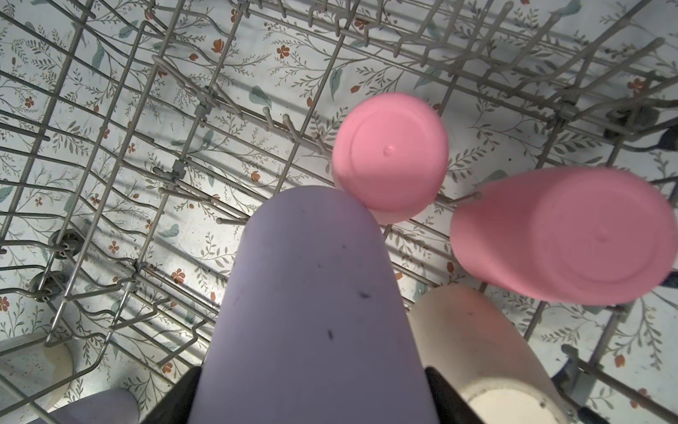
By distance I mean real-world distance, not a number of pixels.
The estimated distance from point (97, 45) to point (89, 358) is 14.6 inches.
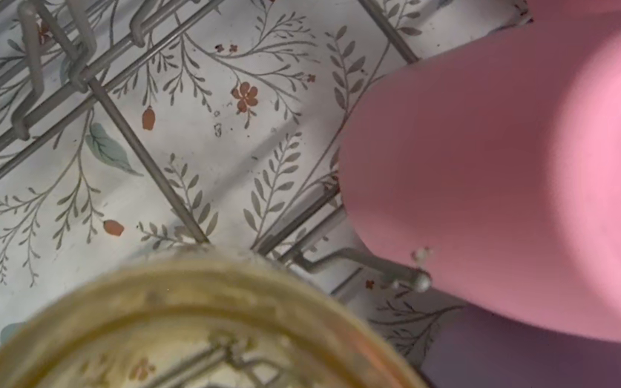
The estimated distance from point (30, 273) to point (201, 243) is 3.2 inches.
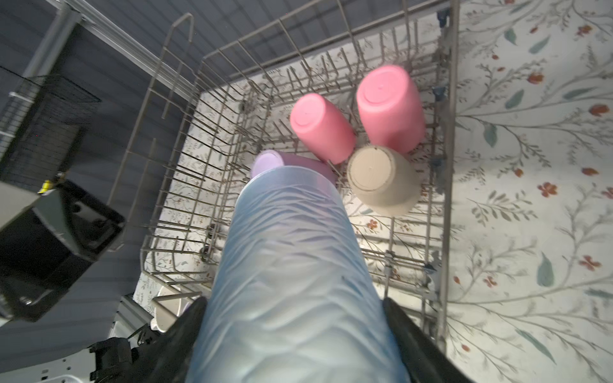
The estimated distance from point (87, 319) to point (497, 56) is 45.0 inches.
